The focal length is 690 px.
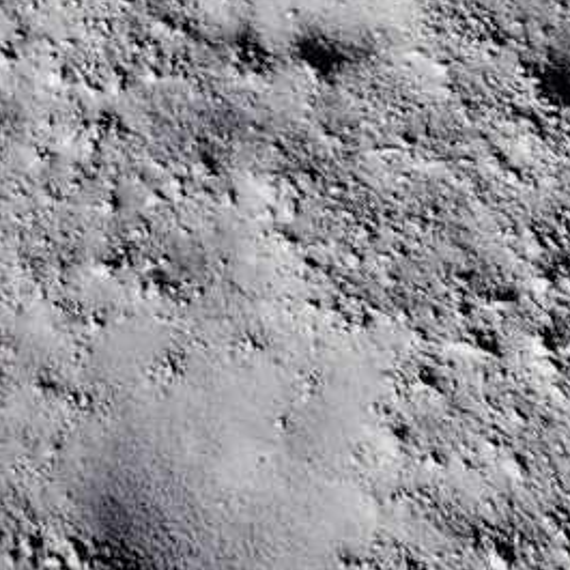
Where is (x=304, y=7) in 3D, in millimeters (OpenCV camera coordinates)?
(141, -1493, 3906)

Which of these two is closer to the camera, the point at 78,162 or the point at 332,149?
the point at 332,149

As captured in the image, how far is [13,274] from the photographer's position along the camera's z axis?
3.69 m

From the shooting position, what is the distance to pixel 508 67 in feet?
11.3

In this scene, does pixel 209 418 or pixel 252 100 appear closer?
pixel 209 418

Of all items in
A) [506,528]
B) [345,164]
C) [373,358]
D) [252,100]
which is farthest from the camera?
[252,100]

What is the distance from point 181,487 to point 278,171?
1.58 m

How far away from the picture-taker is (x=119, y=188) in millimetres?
3757

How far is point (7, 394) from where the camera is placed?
3.41 m

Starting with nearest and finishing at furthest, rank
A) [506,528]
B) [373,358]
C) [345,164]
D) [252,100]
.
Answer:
[506,528] → [373,358] → [345,164] → [252,100]

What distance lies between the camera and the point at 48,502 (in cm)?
313

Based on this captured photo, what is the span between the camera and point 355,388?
2961mm

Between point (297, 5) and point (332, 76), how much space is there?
0.51m

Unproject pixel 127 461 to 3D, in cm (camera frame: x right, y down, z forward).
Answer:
(-64, 77, 311)

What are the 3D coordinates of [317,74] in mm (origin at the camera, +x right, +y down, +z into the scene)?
(199, -1093, 3730)

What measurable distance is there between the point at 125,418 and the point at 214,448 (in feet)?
1.43

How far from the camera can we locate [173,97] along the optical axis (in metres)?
3.92

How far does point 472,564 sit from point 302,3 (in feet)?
9.91

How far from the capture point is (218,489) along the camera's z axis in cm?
294

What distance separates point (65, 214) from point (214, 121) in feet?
2.86

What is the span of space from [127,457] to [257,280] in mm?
954

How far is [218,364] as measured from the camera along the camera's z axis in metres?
3.19

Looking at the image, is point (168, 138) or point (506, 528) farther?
point (168, 138)
